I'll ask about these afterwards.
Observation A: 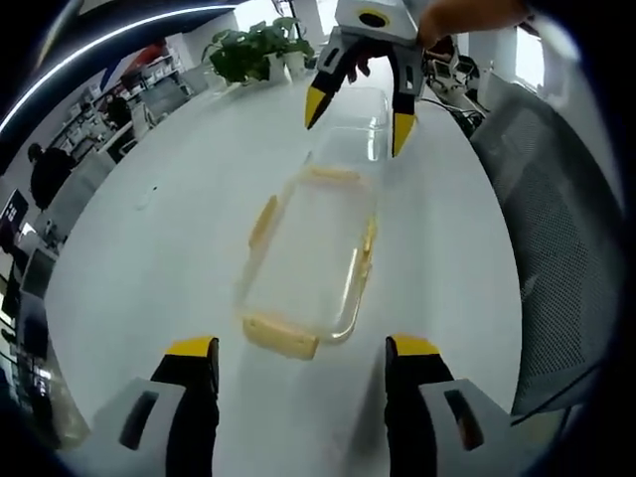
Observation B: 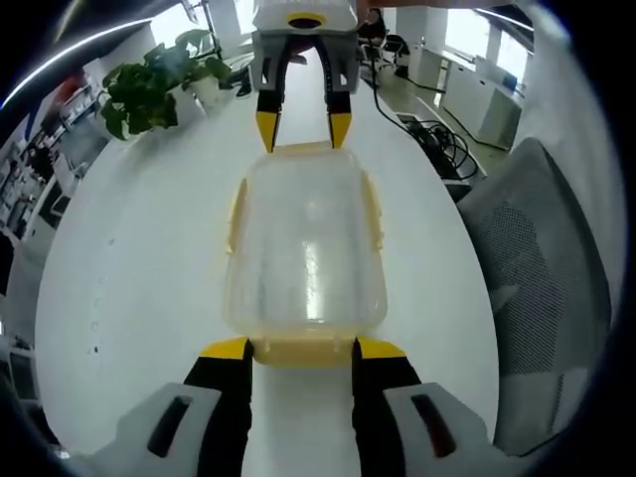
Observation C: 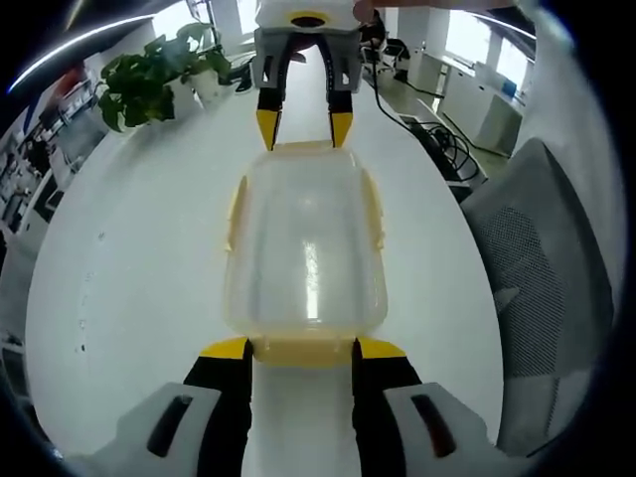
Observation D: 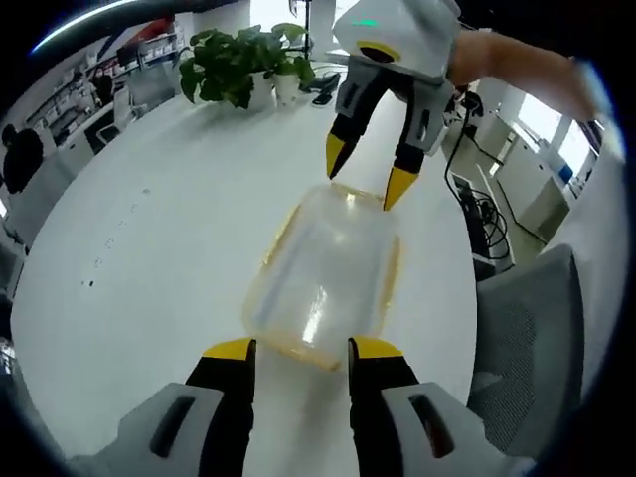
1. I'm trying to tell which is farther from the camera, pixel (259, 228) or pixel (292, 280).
pixel (259, 228)
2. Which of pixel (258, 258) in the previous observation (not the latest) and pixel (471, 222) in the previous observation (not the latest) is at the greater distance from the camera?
pixel (471, 222) in the previous observation (not the latest)
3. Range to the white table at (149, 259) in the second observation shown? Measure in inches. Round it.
10 inches
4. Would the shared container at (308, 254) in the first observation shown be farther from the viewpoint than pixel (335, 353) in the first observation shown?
yes
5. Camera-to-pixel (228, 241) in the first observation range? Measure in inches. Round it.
9 inches
